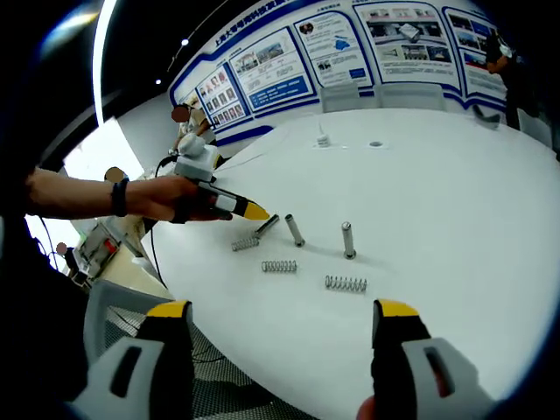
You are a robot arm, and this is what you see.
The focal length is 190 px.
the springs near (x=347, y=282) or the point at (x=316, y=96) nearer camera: The springs near (x=347, y=282).
